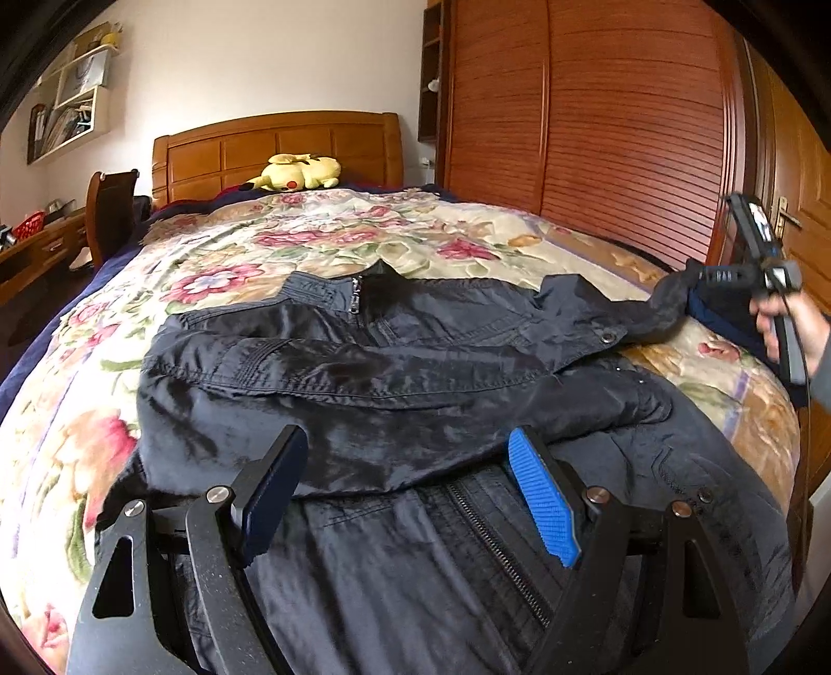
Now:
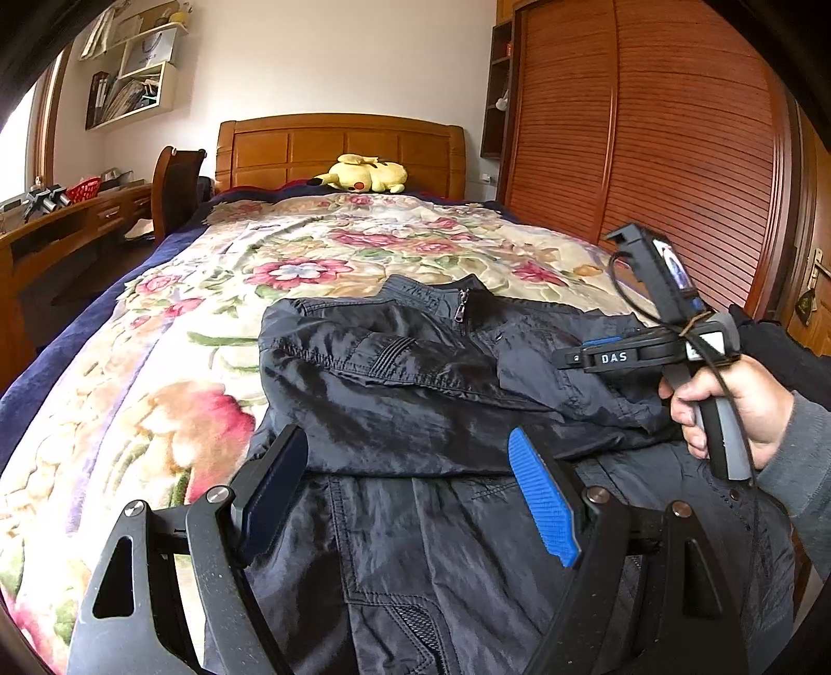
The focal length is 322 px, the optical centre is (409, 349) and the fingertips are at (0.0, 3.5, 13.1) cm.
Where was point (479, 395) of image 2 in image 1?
[351, 397]
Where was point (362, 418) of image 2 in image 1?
[220, 435]
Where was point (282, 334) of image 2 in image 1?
[159, 352]
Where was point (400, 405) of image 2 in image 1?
[257, 417]
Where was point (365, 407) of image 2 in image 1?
[225, 422]
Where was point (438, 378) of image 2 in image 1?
[303, 383]
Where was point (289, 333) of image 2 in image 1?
[164, 350]
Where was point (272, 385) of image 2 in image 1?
[144, 407]
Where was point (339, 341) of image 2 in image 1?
[208, 353]
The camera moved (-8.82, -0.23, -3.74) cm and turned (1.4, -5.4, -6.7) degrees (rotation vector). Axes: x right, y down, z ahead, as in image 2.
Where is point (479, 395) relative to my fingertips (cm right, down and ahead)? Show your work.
Same point in image 1: (351, 397)
Lens distortion: small
With the camera's turn undone = (351, 397) rotated by (-1.4, 5.4, 6.7) degrees = (376, 399)
Shift in x = 376 - 479 = -103 px
Pixels from centre = 376 - 409 = -33 px
Depth = (focal length × move right - pixels from centre × move ahead) / shift = (322 × (-8.82) - (-33) × (-3.74)) / (-103) = (-2840.04 - 123.42) / (-103) = -2963.46 / (-103) = 28.8 cm
Right of the camera ≈ 6.4 cm
Down from the camera ≈ 4.2 cm
Offset = (right, down, depth) - fingertips = (6.4, 4.2, 28.8) - (0.0, 3.5, 13.1) = (6.4, 0.7, 15.7) cm
Between the fingers? no
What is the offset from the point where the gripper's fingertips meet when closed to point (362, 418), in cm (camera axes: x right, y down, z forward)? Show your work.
Same point in image 1: (220, 435)
Lens distortion: too large to triangulate
Depth ≈ 24.2 cm
Right of the camera = (x - centre x) × depth / focal length = (362 - 409) × 24.2 / 322 = -3.5 cm
Down from the camera = (y - centre y) × depth / focal length = (418 - 349) × 24.2 / 322 = 5.2 cm
Offset = (right, down, depth) - fingertips = (-3.5, 5.2, 24.2) - (0.0, 3.5, 13.1) = (-3.5, 1.7, 11.1) cm
Between the fingers? no
